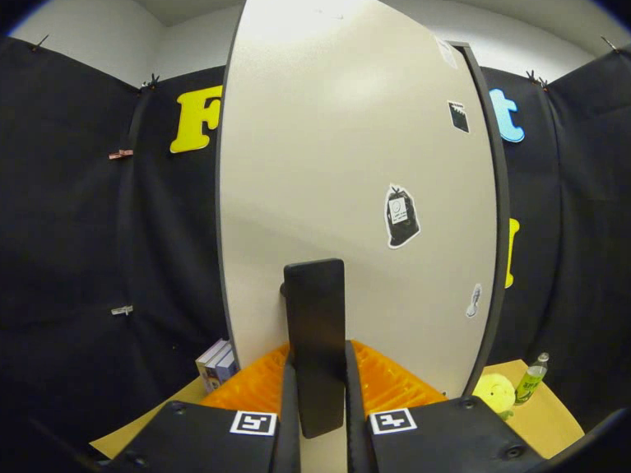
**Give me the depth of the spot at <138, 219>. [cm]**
roughly 86.7 centimetres

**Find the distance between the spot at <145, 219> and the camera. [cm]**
roughly 86.9 centimetres

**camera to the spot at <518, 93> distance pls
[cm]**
roughly 65.9 centimetres

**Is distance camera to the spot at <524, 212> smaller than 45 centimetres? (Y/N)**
N

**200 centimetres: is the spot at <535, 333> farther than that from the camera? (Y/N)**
N

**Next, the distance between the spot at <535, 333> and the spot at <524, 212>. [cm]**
roughly 54.9 centimetres

